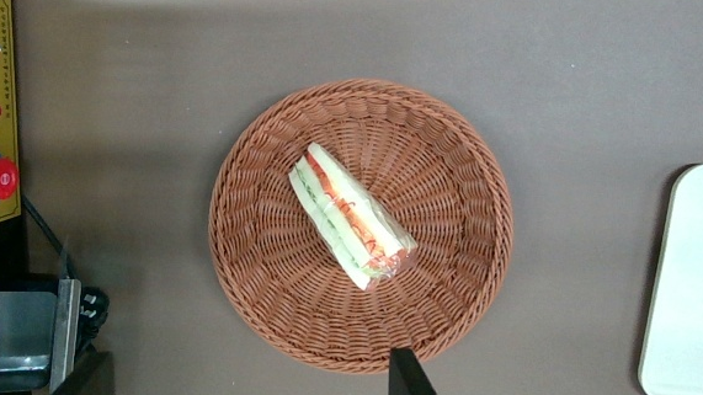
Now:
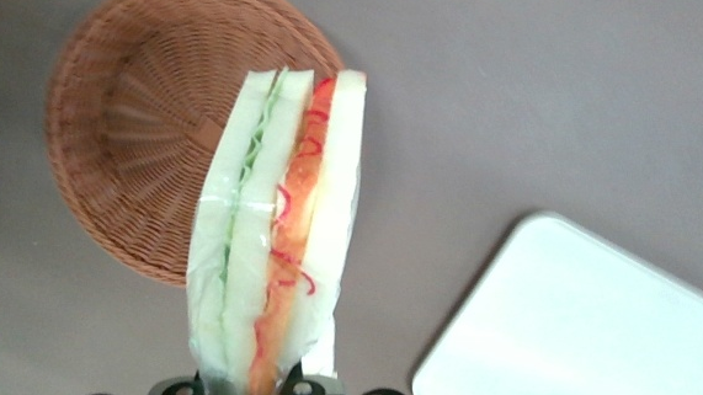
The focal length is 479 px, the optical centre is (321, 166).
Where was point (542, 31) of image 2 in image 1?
[610, 6]
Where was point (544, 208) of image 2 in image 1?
[694, 163]
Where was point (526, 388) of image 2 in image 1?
out of view
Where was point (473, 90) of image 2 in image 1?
[571, 83]
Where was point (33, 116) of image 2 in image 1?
[196, 269]
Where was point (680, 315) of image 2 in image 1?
out of view
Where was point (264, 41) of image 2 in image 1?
[371, 122]
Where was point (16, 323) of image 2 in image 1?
out of view
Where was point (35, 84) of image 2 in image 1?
[188, 241]
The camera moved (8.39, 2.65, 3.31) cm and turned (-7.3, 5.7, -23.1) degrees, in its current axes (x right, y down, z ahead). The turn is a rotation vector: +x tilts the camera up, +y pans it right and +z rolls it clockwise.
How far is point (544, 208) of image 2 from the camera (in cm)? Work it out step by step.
Same point in image 1: (694, 163)
Lens distortion: small
With the camera's turn undone = (694, 163) rotated by (7.3, -5.7, 23.1) degrees = (606, 233)
Parallax in x = 606 − 544 = 62 px
Pixels from centre = 606 − 321 = 285 px
Depth = (focal length × move right − pixels from centre × move ahead) / parallax = (479 × 8.39 − 285 × 3.31) / 62 = (4018.81 − 943.35) / 62 = 3075.46 / 62 = 49.6 cm
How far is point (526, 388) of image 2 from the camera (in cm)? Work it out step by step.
Same point in image 1: out of view, so can't triangulate
Depth by eye ≈ 54.6 cm
